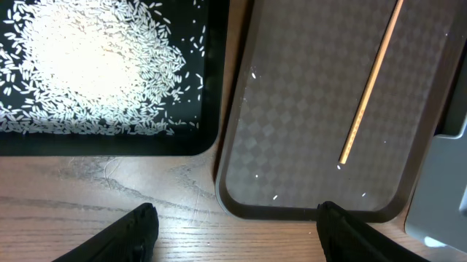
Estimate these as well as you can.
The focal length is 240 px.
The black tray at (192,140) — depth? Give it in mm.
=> 235 mm
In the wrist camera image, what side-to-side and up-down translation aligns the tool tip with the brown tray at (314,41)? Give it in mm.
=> right by 86 mm, up by 48 mm
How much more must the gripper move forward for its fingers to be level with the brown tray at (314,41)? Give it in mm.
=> 206 mm
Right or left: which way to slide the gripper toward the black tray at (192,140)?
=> left
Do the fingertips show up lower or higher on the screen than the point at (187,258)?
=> higher
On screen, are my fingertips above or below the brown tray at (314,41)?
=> below
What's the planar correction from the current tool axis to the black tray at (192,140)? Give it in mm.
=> left by 42 mm, down by 39 mm
